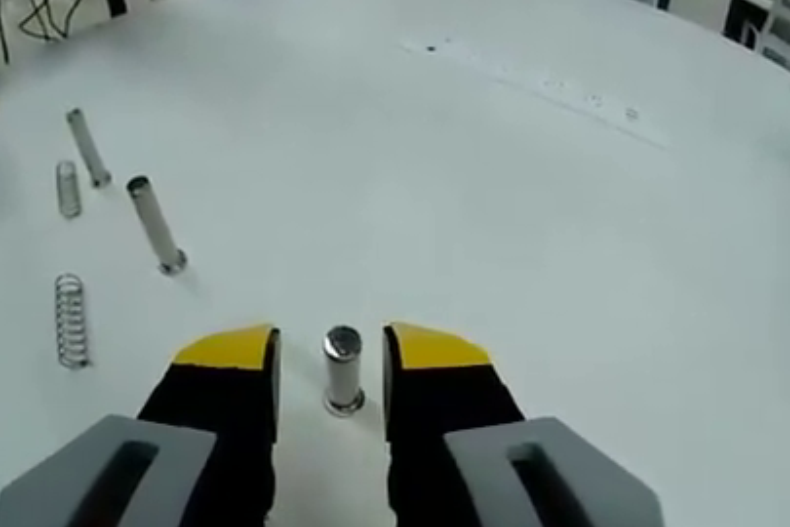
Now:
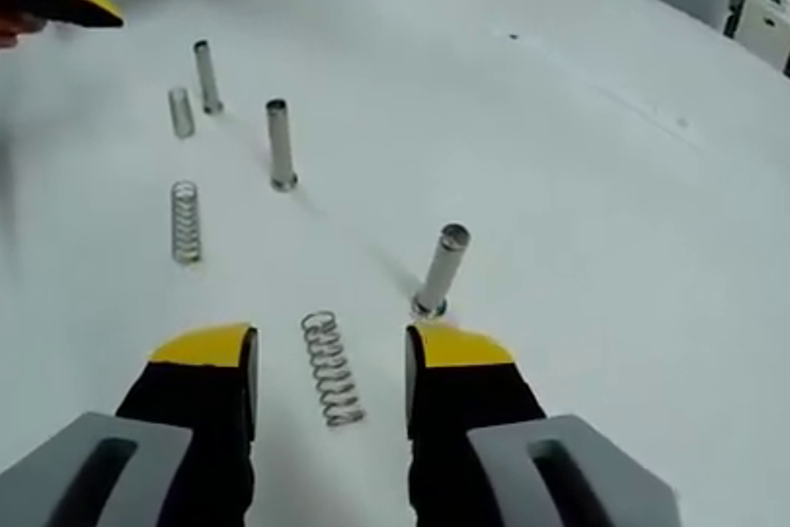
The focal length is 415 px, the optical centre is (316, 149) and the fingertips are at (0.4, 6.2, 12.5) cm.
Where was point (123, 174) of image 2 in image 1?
[12, 266]
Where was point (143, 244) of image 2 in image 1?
[32, 348]
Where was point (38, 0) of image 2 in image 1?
out of view
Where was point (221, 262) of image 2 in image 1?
[111, 363]
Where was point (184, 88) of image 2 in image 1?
[71, 161]
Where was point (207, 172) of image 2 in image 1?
[94, 259]
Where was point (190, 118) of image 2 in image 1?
[76, 194]
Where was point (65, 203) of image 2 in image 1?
out of view
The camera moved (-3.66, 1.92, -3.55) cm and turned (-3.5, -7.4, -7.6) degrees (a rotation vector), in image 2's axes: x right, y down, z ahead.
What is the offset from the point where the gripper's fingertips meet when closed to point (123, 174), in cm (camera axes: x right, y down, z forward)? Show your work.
Match in image 1: (12, 266)
Lens distortion: too large to triangulate
Depth by eye ≈ 26.2 cm
Right of the camera ≈ -13.2 cm
Down from the camera ≈ 1.7 cm
Offset = (right, down, depth) - fingertips = (-13.2, 1.7, 26.2) - (0.4, 6.2, 12.5) = (-13.6, -4.5, 13.7) cm
Would closing now pinch that exact spot? no
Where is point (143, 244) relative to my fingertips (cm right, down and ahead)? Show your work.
Match in image 1: (32, 348)
Lens distortion: too large to triangulate
Depth by eye ≈ 21.5 cm
Right of the camera ≈ -9.8 cm
Down from the camera ≈ 5.4 cm
Offset = (right, down, depth) - fingertips = (-9.8, 5.4, 21.5) - (0.4, 6.2, 12.5) = (-10.2, -0.8, 9.0) cm
Would closing now pinch that exact spot? no
